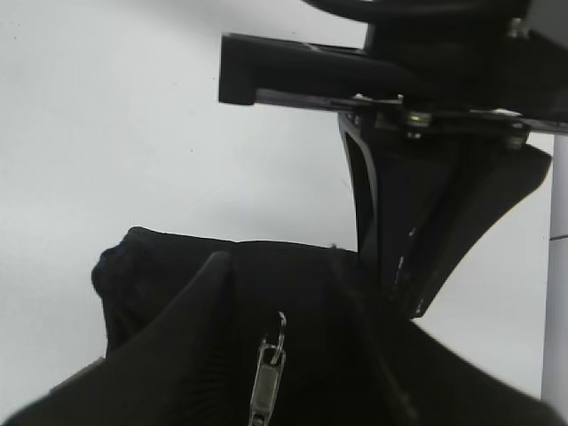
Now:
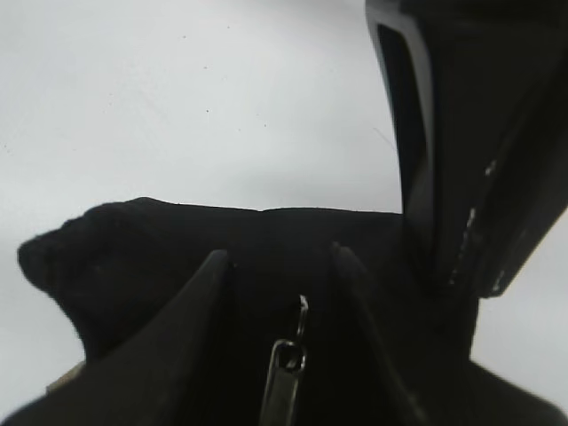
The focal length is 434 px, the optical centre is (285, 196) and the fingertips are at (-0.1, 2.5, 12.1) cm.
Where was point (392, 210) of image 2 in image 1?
[350, 249]
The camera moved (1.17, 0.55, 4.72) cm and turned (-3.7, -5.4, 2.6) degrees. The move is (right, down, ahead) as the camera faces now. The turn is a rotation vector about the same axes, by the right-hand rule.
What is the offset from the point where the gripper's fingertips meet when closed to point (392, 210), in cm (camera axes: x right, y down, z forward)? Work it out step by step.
In image 1: (350, 249)
Lens distortion: small
Corrected for the turn = (350, 249) rotated by (3.7, 5.4, -2.6) degrees = (394, 217)
Shift in y = 217 − 210 = 7 px, too small to triangulate
Estimated depth ≈ 35.2 cm
Right of the camera = (x − centre x) × depth ÷ focal length = (392 − 285) × 35.2 ÷ 434 = 8.7 cm
Down from the camera = (y − centre y) × depth ÷ focal length = (210 − 196) × 35.2 ÷ 434 = 1.1 cm
From the fingertips = (right, down, depth) − fingertips = (8.7, 1.1, 35.2) − (-0.1, 2.5, 12.1) = (8.8, -1.4, 23.1) cm
Would closing now pinch that exact spot? no
